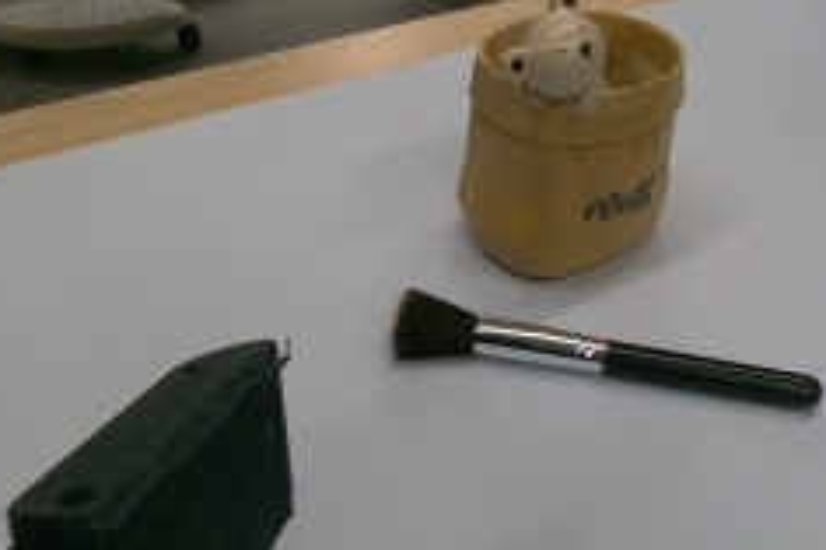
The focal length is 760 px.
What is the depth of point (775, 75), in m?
0.436
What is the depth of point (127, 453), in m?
0.069
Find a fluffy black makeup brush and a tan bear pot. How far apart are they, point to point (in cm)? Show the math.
Fluffy black makeup brush: pixel (439, 331), depth ≈ 26.4 cm
Tan bear pot: pixel (565, 183), depth ≈ 27.0 cm
Offset across the image ≈ 6.8 cm
Depth offset = 27.0 − 26.4 = 0.6 cm
Distance = √(offset across the image² + depth offset²) = √(6.8² + 0.6²) = 6.8 cm
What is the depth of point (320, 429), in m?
0.246
